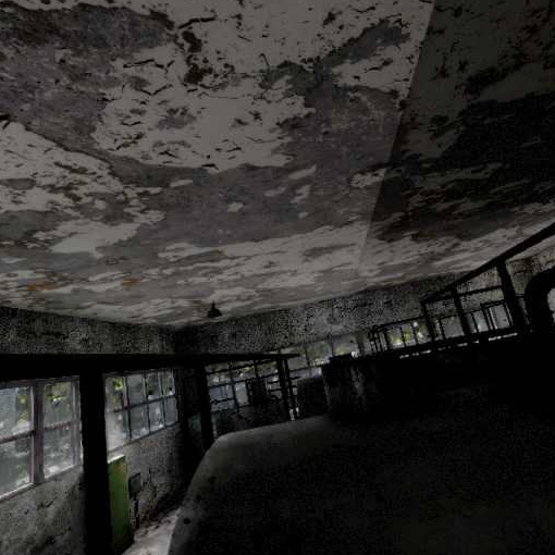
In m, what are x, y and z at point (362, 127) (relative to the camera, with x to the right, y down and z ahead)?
(1.09, -1.89, 4.32)

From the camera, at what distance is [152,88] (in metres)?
3.26

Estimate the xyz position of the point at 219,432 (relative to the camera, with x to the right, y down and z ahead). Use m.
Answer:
(-2.62, 7.11, 16.26)

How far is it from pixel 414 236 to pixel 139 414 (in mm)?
52020

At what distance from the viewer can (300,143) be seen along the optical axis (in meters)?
4.42

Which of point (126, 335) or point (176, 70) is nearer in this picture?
point (176, 70)

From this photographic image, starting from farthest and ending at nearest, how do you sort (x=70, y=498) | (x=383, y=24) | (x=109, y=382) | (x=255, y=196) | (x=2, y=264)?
1. (x=109, y=382)
2. (x=70, y=498)
3. (x=2, y=264)
4. (x=255, y=196)
5. (x=383, y=24)

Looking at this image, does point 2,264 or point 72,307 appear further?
point 72,307

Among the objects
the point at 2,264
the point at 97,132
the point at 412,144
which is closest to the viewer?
the point at 97,132

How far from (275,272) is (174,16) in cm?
805

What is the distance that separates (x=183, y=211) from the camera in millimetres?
5695

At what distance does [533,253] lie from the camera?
15.5m

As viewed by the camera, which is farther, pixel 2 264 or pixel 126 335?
pixel 126 335

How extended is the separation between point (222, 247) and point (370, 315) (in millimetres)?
11511

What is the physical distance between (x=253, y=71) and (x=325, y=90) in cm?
83

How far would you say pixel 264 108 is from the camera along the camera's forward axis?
3723mm

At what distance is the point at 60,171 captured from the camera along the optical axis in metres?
4.21

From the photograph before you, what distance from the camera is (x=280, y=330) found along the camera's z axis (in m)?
17.7

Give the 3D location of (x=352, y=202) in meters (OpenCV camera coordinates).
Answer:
(1.43, -1.41, 6.50)

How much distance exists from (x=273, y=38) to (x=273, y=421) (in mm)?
16554

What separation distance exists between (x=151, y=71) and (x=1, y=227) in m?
3.75

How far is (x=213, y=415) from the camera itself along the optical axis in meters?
16.3

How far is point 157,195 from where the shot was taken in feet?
16.7
